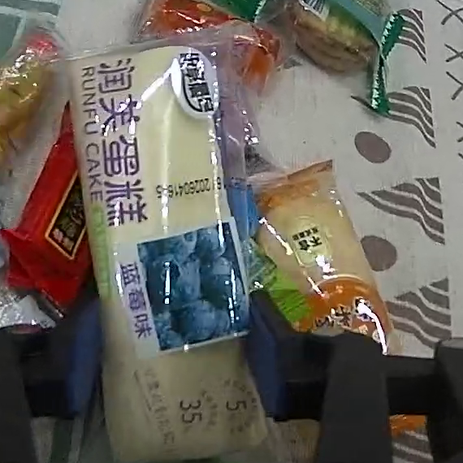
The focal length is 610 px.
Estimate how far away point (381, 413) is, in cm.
7.4
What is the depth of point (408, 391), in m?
0.092
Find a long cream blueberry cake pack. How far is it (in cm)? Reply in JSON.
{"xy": [156, 201], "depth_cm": 14.5}
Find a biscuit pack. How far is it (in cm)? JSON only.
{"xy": [334, 10], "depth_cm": 23.3}
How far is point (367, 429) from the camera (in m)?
0.070
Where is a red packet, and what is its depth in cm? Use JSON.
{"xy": [50, 218], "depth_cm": 16.0}
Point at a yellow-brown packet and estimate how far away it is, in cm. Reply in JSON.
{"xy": [8, 112], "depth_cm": 17.5}
